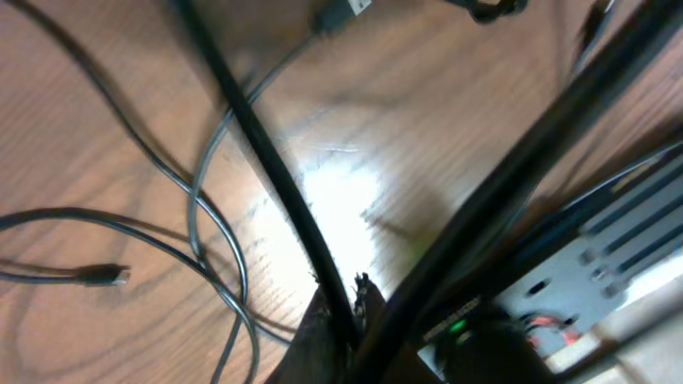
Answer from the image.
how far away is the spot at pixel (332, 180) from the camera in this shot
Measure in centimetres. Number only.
21.1
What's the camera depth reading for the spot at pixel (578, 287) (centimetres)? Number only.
21.0
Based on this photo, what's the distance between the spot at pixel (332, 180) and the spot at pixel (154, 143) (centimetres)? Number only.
10.4
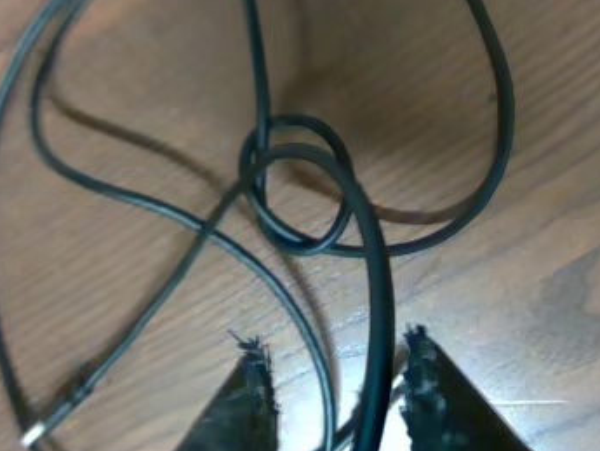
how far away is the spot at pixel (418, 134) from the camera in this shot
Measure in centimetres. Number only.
22.0
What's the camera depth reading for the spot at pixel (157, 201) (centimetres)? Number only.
24.0
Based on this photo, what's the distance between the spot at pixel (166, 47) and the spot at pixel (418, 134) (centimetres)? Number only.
11.2
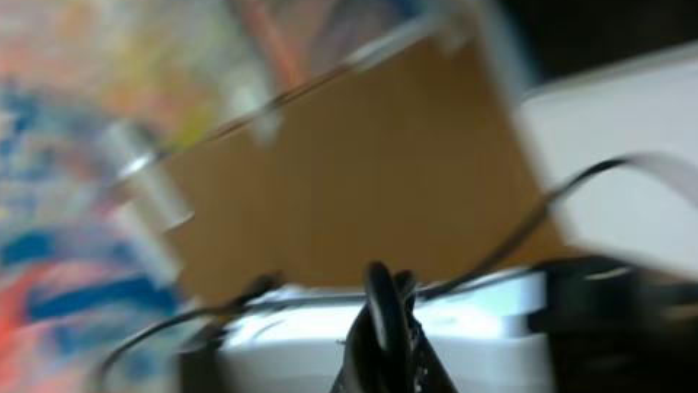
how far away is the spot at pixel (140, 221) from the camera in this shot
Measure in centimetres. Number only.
95.3
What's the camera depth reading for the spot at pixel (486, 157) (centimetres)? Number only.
105.3
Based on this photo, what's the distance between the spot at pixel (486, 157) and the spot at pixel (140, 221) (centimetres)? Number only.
74.2
